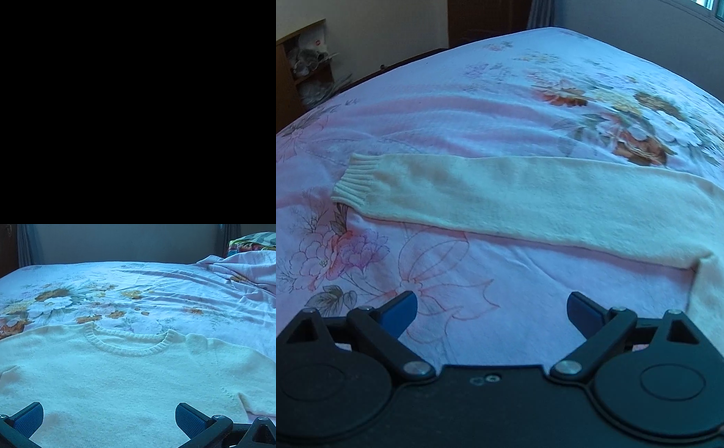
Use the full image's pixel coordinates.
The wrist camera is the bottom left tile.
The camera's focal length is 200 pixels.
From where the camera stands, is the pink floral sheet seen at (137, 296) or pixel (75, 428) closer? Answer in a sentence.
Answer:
Of the pink floral sheet seen at (137, 296) and pixel (75, 428), the one in front from the camera's view is pixel (75, 428).
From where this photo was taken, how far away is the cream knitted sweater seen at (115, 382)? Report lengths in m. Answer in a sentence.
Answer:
Looking through the camera, the cream knitted sweater seen at (115, 382) is about 0.282 m away.
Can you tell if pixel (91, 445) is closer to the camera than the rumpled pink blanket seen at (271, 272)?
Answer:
yes
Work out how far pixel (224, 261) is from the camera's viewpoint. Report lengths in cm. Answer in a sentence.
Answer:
Seen from the camera, pixel (224, 261) lies at a depth of 90.4 cm.
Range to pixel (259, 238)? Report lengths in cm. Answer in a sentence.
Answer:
From the lens, pixel (259, 238) is about 85.3 cm away.
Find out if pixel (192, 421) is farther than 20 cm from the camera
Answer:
no
